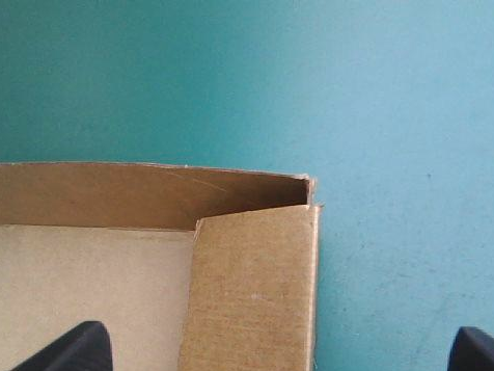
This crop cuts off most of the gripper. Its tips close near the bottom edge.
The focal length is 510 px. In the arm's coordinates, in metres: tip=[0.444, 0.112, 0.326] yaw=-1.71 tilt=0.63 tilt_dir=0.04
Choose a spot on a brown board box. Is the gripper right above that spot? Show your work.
Brown board box: at (51, 218)
Where the gripper would land: (319, 359)
Error right in the image: about -0.194 m
Error up in the image: about 0.097 m
Image right, in the arm's axes = (cos(yaw), sin(yaw)) = (cos(-1.71), sin(-1.71)) = (-0.139, -0.990)
Image up, in the arm's axes = (-sin(yaw), cos(yaw)) = (0.990, -0.139)
Move = error right * image right + error up * image up = -0.194 * (-0.139, -0.990) + 0.097 * (0.990, -0.139) = (0.123, 0.179) m
Goal = tip + move = (0.444, 0.112) + (0.123, 0.179) = (0.567, 0.291) m
Distance to move = sqrt(0.123^2 + 0.179^2) = 0.217 m
Lined up (within 0.02 m)? 0.217 >= 0.02, so no
